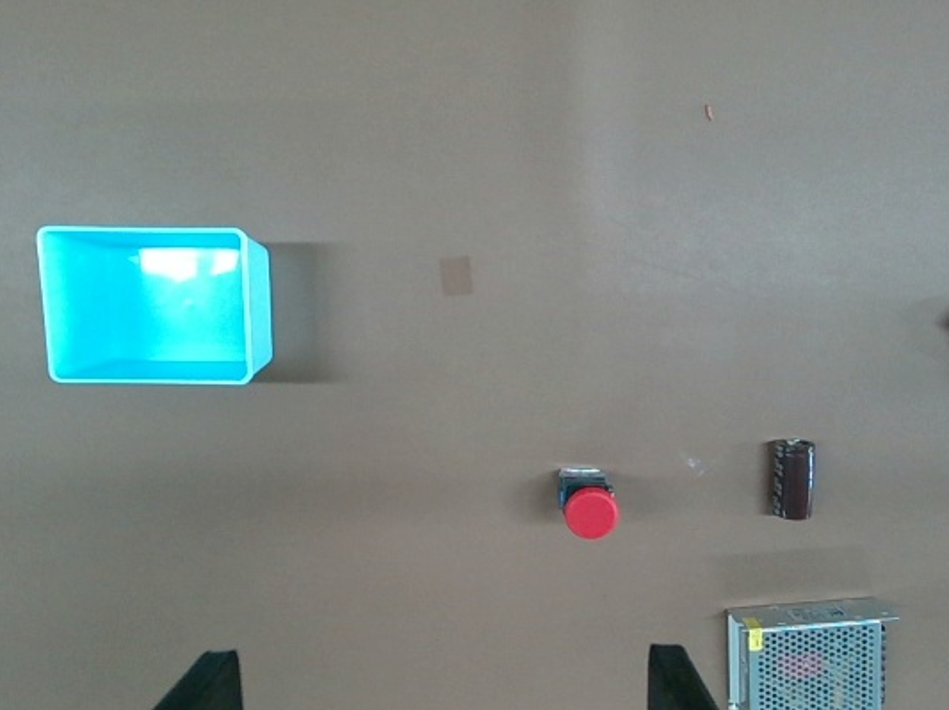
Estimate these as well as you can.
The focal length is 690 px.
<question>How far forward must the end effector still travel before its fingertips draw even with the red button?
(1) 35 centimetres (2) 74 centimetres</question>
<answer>1</answer>
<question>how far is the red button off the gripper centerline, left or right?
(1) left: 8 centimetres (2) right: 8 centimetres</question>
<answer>2</answer>
